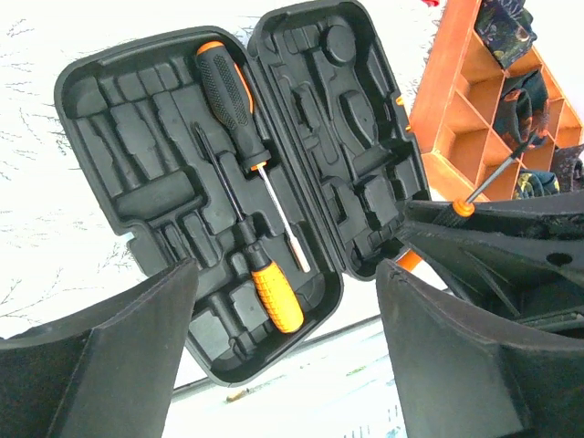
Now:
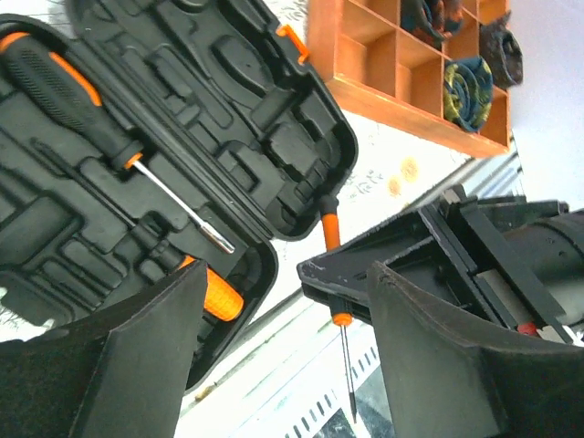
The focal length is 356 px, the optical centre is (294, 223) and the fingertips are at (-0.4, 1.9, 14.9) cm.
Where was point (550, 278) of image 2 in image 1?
out of view
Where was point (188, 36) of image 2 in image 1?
[328, 81]
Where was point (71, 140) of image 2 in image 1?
[219, 133]
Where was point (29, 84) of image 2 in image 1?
[210, 81]
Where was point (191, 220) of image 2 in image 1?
[284, 231]
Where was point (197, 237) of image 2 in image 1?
[283, 248]
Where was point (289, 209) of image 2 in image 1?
[358, 252]
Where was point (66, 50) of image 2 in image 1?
[244, 65]
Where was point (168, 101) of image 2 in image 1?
[300, 127]
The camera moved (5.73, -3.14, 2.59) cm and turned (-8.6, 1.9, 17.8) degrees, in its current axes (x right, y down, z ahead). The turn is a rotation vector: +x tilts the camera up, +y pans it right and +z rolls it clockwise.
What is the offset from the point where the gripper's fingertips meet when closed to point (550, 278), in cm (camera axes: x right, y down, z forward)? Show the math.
Same point in image 1: out of view, so can't triangulate
Estimated depth ≈ 16.9 cm
Right of the camera ≈ 12.4 cm
Down from the camera ≈ 2.7 cm
Offset = (right, down, depth) - fingertips = (12.4, 2.7, 16.9) - (-0.4, 1.9, 14.9) = (12.8, 0.8, 2.0) cm
Between the fingers? no
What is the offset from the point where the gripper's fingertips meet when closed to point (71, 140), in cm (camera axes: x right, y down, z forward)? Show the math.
Same point in image 1: (219, 133)
Lens distortion: small
Corrected for the turn = (219, 133) rotated by (8.6, -1.9, -17.8) degrees = (169, 105)
Shift in x = 169 - 71 = 98 px
Pixels from centre = 169 - 294 = -125 px
Depth = (focal length · move right - pixels from centre · move ahead) / shift = (356 · 5.73 - (-125) · 2.59) / 98 = (2039.88 - (-323.75)) / 98 = 2363.63 / 98 = 24.1 cm
Right of the camera ≈ -15.3 cm
Down from the camera ≈ -5.7 cm
Offset = (right, down, depth) - fingertips = (-15.3, -5.7, 24.1) - (-0.4, 1.9, 14.9) = (-14.9, -7.6, 9.2) cm
Between the fingers? no
